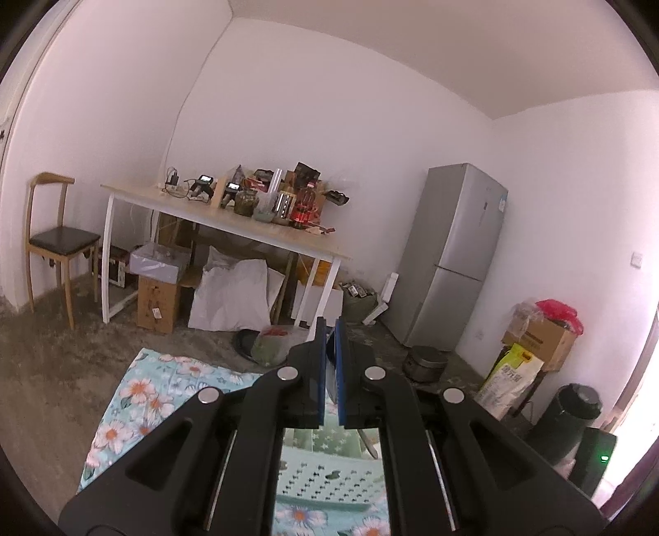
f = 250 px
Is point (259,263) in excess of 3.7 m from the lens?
no

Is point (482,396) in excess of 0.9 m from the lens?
yes

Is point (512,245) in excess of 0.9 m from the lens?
yes

